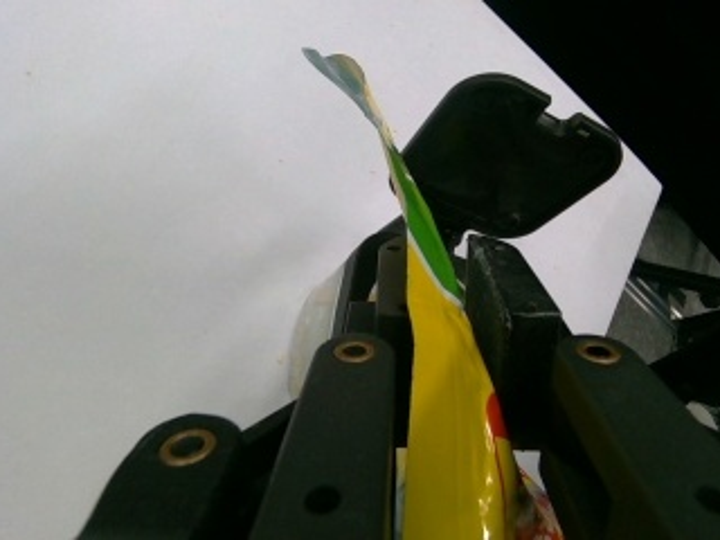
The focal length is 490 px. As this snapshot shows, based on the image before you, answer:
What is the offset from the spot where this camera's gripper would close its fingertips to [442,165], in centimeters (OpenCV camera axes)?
(1.5, -4.3, 8.1)

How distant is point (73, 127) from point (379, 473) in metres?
0.27

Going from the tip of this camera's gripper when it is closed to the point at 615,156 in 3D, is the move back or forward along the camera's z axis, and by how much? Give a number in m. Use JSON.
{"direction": "forward", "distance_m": 0.063}

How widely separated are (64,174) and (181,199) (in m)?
0.05

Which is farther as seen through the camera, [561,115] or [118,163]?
[561,115]

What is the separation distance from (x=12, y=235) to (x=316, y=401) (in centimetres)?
22.9

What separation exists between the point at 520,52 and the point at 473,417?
1.411ft

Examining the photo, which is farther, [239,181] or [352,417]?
[239,181]

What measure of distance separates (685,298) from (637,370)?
1683mm

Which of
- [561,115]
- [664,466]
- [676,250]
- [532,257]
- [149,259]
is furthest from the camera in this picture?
[676,250]

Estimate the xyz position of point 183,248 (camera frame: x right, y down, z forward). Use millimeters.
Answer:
(-91, -11, 261)

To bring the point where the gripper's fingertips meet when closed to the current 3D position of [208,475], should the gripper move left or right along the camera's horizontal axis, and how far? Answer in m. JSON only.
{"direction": "left", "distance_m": 0.036}

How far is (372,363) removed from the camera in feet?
0.24

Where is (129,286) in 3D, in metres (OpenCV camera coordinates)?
(-0.111, 0.008, 0.246)

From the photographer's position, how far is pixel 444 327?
0.09m

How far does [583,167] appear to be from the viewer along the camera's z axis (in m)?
0.18

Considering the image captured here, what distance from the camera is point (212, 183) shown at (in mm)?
278

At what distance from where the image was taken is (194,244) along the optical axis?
0.867 ft

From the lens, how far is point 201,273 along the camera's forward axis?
0.856 feet

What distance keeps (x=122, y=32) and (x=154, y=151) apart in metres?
0.08

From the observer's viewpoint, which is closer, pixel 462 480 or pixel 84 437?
pixel 462 480

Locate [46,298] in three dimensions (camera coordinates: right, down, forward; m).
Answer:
(-0.141, 0.013, 0.231)

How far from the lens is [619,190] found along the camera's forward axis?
1.373 ft

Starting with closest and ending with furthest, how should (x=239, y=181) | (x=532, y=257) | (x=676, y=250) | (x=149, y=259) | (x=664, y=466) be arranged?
1. (x=664, y=466)
2. (x=149, y=259)
3. (x=239, y=181)
4. (x=532, y=257)
5. (x=676, y=250)

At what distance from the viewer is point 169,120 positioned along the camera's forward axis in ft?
0.92

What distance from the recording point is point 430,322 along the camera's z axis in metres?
0.09

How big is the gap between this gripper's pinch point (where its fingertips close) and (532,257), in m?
0.27
